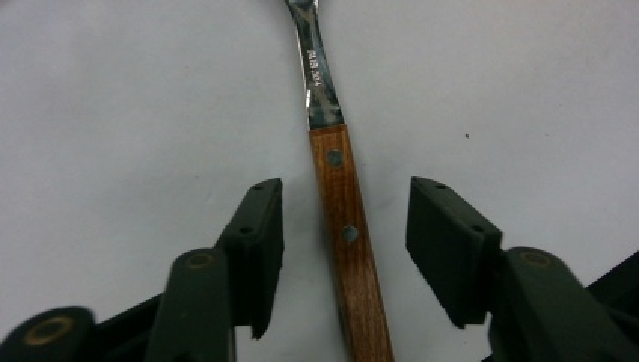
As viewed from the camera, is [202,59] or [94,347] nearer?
[94,347]

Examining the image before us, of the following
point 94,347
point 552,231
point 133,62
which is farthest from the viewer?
point 552,231

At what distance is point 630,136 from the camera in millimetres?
130

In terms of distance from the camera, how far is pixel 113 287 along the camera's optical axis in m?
0.121

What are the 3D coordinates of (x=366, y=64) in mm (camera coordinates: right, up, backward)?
(17, 42, -118)

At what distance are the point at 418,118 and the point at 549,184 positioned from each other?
6.1 cm

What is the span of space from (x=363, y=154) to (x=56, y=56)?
0.365 feet

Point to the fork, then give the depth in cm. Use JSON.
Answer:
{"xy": [342, 227], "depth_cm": 11.7}

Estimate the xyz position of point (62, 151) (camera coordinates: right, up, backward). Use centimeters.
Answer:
(-9.0, 1.0, -11.4)

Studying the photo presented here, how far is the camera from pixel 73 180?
0.115 meters

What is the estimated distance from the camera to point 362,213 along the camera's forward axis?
0.381 feet

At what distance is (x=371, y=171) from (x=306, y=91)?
0.038 metres

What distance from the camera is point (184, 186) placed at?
11.9 cm

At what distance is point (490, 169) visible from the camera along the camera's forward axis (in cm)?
12.7

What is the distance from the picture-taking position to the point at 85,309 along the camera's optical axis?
55 millimetres

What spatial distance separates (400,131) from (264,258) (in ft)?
0.247

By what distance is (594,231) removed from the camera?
0.440 ft
